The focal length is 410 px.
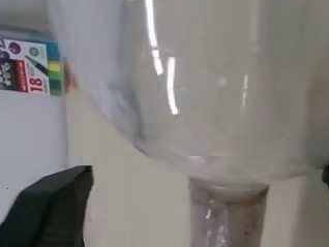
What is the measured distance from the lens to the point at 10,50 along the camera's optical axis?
433mm

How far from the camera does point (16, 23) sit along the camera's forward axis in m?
0.471

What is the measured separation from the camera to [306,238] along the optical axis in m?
0.115

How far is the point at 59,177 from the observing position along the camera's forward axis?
93mm

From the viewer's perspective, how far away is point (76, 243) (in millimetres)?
90

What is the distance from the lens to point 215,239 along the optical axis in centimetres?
9.2

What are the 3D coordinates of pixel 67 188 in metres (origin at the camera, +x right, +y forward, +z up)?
(-0.020, 0.083, -0.014)

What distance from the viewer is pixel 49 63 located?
0.438 metres

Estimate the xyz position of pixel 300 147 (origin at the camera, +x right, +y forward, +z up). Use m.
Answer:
(0.029, 0.086, -0.005)

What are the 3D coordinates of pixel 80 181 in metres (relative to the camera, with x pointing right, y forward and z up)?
(-0.020, 0.096, -0.014)

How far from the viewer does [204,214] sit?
91 millimetres

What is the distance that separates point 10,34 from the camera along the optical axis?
429mm
